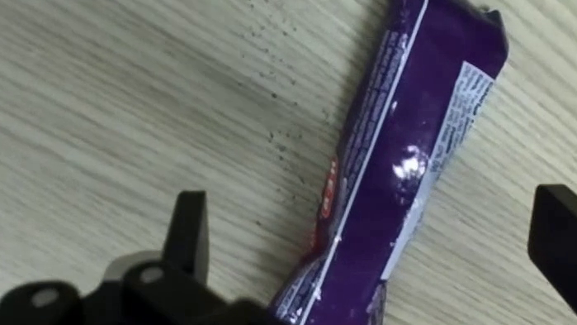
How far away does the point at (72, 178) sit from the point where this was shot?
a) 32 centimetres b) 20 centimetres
b
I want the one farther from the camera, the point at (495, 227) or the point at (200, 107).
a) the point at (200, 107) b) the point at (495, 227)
b
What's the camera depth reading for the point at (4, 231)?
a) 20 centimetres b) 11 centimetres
a
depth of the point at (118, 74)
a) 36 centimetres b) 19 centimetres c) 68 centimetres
b
